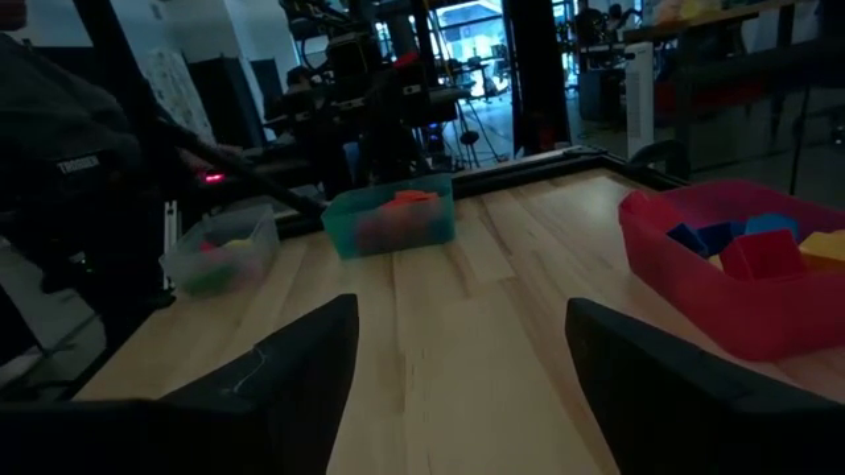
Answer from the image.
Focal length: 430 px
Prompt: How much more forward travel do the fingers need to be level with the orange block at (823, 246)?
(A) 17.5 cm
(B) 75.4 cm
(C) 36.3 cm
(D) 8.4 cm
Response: (A) 17.5 cm

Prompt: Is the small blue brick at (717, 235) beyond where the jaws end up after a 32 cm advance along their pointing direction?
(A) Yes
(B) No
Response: (B) No

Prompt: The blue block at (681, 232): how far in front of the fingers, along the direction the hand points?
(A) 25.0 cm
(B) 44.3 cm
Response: (A) 25.0 cm

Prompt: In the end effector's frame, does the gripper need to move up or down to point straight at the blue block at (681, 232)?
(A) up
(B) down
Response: (B) down

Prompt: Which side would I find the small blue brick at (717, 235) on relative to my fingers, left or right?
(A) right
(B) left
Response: (A) right

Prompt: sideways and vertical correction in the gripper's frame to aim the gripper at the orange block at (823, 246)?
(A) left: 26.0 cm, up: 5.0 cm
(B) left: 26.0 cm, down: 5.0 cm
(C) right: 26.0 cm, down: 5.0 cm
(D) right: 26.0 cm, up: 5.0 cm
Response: (C) right: 26.0 cm, down: 5.0 cm

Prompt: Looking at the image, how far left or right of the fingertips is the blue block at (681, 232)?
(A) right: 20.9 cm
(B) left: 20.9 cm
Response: (A) right: 20.9 cm

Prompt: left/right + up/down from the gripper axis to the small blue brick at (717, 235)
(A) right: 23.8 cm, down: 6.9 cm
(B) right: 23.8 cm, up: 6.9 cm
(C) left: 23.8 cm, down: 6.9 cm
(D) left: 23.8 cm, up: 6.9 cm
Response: (A) right: 23.8 cm, down: 6.9 cm

